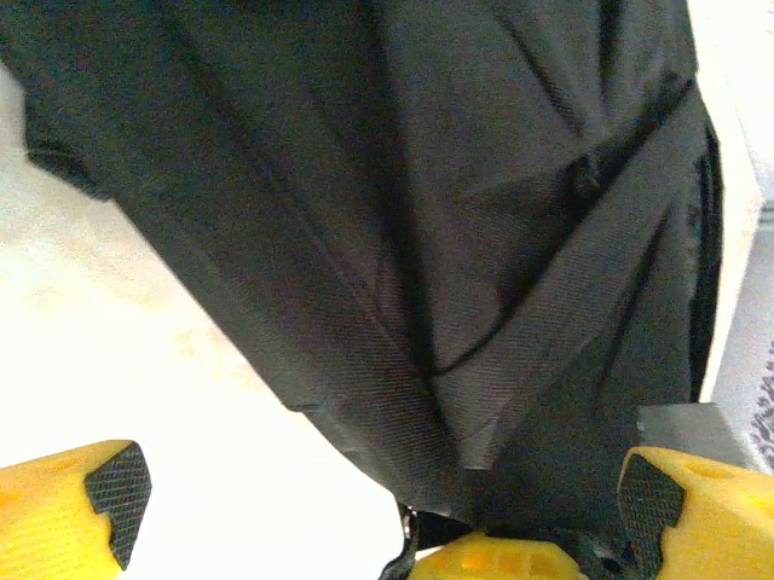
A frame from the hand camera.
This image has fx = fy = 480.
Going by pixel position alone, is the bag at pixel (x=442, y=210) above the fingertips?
yes
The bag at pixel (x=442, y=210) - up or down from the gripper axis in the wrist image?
up
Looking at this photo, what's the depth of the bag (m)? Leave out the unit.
0.14
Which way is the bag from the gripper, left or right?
right
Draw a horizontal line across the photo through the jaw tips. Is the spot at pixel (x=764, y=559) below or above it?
below
